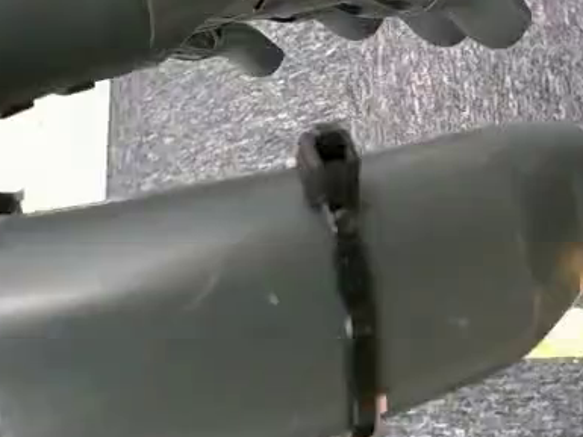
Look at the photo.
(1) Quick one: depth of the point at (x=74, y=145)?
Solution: 115.6 centimeters
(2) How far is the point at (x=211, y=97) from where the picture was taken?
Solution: 98.4 centimeters
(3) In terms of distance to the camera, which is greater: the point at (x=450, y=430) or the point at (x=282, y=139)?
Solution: the point at (x=282, y=139)
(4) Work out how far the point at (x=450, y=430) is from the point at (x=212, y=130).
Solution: 54.8 centimeters
